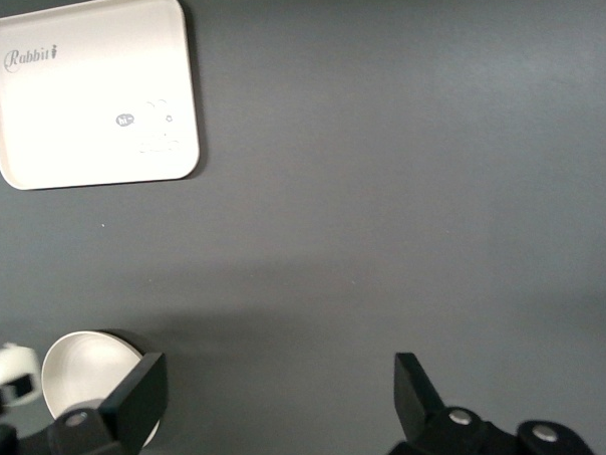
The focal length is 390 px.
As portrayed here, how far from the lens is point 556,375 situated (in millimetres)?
452

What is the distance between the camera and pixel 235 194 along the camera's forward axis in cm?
49.0

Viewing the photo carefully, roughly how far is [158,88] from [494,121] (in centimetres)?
39.7

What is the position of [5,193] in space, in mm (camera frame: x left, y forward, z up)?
(437, 560, 50)

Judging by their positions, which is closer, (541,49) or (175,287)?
(541,49)

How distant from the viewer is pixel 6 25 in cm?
50.9

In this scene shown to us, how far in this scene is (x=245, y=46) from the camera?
0.455 metres

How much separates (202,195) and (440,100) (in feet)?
1.003

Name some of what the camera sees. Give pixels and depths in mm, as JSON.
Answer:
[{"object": "tray", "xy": [84, 86], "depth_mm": 503}, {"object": "plate", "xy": [90, 375], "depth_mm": 585}]

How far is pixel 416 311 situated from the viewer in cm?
47.1

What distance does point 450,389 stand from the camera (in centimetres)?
48.0

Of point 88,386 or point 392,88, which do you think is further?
point 88,386

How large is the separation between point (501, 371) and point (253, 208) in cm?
35.9

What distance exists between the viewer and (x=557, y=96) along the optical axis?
1.318ft

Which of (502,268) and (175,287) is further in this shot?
(175,287)

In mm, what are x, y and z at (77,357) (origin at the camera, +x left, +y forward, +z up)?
(344, 583, -198)

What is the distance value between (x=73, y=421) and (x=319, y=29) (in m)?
0.438

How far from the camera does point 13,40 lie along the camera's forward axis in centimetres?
51.1
